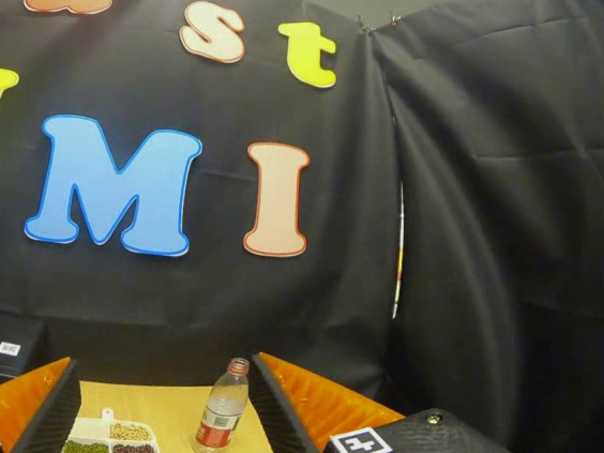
<question>Work out which of point 425,191 and point 161,118 is closer to the camera. Reply in plain English.</question>
<answer>Of point 161,118 and point 425,191, the one nearer the lens is point 161,118.</answer>
<question>I want to know how far point 51,352 is from point 161,118. Report lengths in cm. Reply in plain English.</question>
<answer>Between point 51,352 and point 161,118, the distance is 59.6 cm.</answer>
<question>Now determine: point 219,286 or point 85,413, which is farther from the camera? Reply in plain English.</question>
<answer>Comparing point 219,286 with point 85,413, the object at greater depth is point 219,286.</answer>
<question>Compare the depth of point 174,412 and point 179,58; which is closer to the camera? Reply in plain English.</question>
<answer>Weighing point 174,412 against point 179,58 for camera distance, the nearer is point 174,412.</answer>
